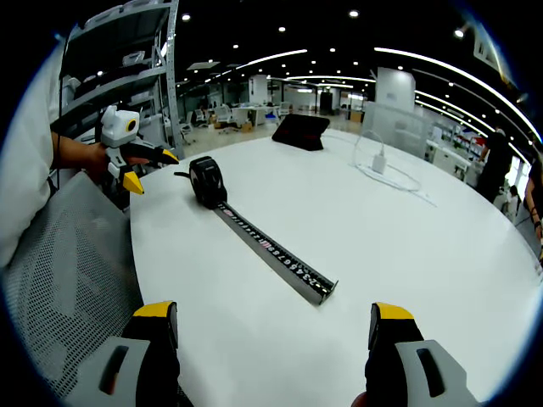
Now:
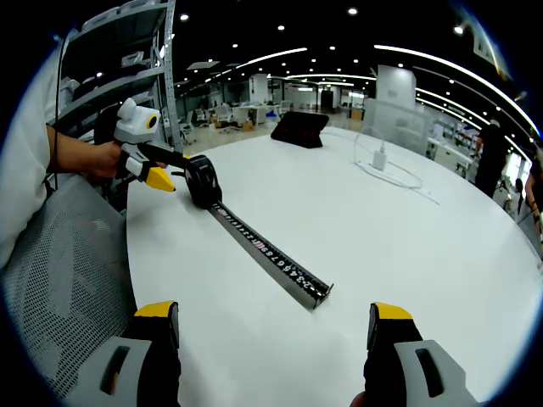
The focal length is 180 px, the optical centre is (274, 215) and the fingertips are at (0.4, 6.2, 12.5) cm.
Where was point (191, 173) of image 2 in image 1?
[197, 174]
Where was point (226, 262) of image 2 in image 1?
[230, 261]
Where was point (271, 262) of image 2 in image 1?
[278, 261]
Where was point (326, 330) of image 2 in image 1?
[329, 326]
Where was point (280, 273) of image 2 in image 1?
[287, 271]
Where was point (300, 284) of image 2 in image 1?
[307, 281]
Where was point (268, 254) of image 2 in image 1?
[275, 253]
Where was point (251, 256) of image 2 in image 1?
[258, 255]
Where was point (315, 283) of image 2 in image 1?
[321, 280]
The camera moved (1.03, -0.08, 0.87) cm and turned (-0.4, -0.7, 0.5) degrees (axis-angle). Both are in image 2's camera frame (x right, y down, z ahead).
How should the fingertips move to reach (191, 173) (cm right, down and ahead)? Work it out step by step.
Match in image 1: (197, 174)
Lens distortion: small
Corrected for the turn = (197, 174) rotated by (0.4, 0.7, -0.5) degrees = (199, 174)
Shift in x = 199 − 191 = 8 px, too small to triangulate
Estimated depth ≈ 28.0 cm
Right of the camera ≈ -14.3 cm
Down from the camera ≈ -7.3 cm
From the fingertips = (right, down, depth) − fingertips = (-14.3, -7.3, 28.0) − (0.4, 6.2, 12.5) = (-14.7, -13.5, 15.5) cm
Between the fingers? no
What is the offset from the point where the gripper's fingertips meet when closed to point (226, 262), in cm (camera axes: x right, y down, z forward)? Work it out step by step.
Match in image 1: (230, 261)
Lens distortion: small
Corrected for the turn = (230, 261) rotated by (0.4, 0.7, -0.5) degrees = (233, 260)
Shift in x = 233 − 226 = 7 px, too small to triangulate
Estimated depth ≈ 20.2 cm
Right of the camera ≈ -5.6 cm
Down from the camera ≈ 5.5 cm
From the fingertips = (right, down, depth) − fingertips = (-5.6, 5.5, 20.2) − (0.4, 6.2, 12.5) = (-6.0, -0.7, 7.7) cm
Between the fingers? no
